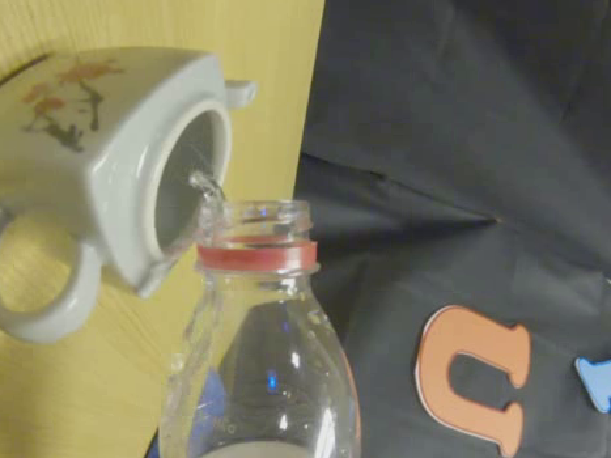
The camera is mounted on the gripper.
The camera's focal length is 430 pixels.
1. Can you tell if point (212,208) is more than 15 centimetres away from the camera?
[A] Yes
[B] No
[B]
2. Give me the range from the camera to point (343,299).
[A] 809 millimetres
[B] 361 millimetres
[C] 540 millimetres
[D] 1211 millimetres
[A]
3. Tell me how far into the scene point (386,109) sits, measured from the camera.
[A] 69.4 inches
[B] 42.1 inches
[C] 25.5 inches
[B]
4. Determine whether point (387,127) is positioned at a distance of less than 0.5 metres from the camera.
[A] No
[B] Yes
[A]
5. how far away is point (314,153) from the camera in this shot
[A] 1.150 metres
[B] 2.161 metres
[A]
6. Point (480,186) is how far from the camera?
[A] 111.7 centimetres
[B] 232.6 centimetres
[A]
